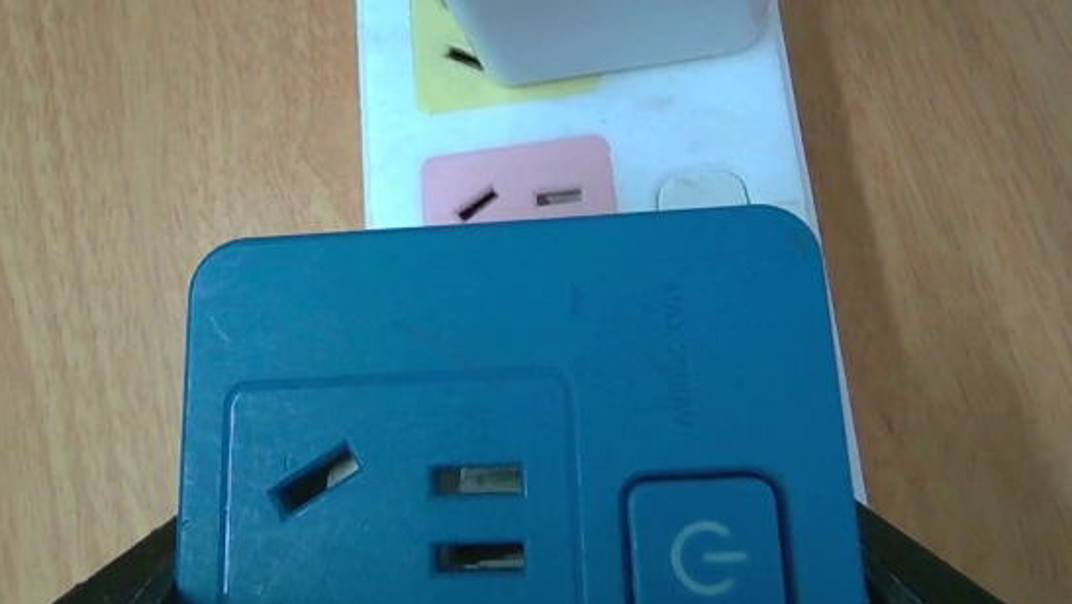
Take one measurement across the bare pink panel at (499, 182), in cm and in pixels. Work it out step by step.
Physical size ≈ 3.5 cm
Edge pixels: (422, 190), (613, 172)
Apparent size = √((613 - 422)² + (190 - 172)²) = 192 px
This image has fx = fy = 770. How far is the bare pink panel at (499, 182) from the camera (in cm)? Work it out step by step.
Distance from the camera = focal length · physical size / apparent size = 770 · 3.5 / 192 = 14.0 cm
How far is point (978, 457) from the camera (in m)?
0.145
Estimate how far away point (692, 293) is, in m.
0.068
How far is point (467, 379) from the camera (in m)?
0.068
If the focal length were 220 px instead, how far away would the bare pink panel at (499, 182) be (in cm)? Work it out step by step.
Distance from the camera = focal length · physical size / apparent size = 220 · 3.5 / 192 = 4.0 cm
